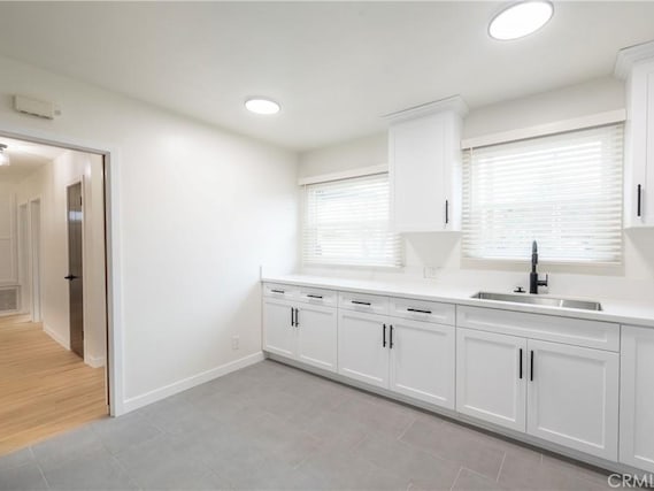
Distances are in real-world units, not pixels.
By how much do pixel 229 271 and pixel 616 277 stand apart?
127 inches

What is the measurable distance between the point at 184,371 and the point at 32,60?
2.51 m

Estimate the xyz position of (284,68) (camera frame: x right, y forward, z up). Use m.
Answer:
(-0.28, 2.02, 1.17)

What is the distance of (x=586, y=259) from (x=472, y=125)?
1.38m

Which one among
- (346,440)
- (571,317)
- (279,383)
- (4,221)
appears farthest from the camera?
(4,221)

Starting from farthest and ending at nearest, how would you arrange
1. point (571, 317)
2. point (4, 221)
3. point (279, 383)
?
point (4, 221)
point (279, 383)
point (571, 317)

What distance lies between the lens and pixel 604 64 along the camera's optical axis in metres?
1.91

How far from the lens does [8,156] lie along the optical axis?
4112 millimetres

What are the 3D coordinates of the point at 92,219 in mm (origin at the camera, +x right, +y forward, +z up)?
(-2425, 3252, 275)

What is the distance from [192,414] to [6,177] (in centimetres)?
606

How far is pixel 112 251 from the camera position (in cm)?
238

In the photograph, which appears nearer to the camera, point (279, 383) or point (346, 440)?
point (346, 440)

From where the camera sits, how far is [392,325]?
245 cm

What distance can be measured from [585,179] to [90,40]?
3343mm

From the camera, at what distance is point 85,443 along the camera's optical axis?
6.84 ft

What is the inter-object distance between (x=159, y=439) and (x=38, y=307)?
4.92 meters

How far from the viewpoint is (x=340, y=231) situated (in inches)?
142

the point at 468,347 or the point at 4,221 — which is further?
the point at 4,221

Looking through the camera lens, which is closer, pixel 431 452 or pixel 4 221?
pixel 431 452

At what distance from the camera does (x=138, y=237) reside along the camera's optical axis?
2.52 meters

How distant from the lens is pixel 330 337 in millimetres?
2851

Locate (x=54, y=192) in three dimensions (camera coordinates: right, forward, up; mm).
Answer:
(-3686, 4276, 719)

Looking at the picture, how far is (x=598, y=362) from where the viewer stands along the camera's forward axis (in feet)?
5.34
